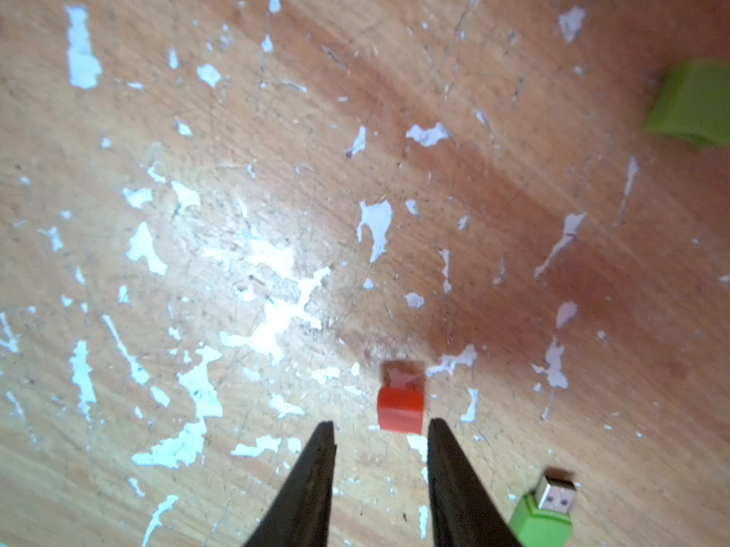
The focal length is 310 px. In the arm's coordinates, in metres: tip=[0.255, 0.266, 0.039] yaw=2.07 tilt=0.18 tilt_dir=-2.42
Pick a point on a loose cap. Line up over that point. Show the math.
Loose cap: at (399, 403)
Going straight down, the gripper lands at: (386, 400)
Gap right in the image ≈ 0.005 m
Gap up in the image ≈ -0.001 m
Image right, in the arm's axes = (cos(yaw), sin(yaw)) = (cos(2.07), sin(2.07)) = (-0.479, 0.878)
Image up, in the arm's axes = (-sin(yaw), cos(yaw)) = (-0.878, -0.479)
Move = gap right × image right + gap up × image up = 0.005 × (-0.479, 0.878) + (-0.001) × (-0.878, -0.479) = (-0.002, 0.005) m
Target = tip + move = (0.255, 0.266) + (-0.002, 0.005) = (0.253, 0.271) m
Distance to move = √((-0.002)² + 0.005²) = 0.005 m
Lined up before the move (within 0.02 m)? 0.005 < 0.02, so yes
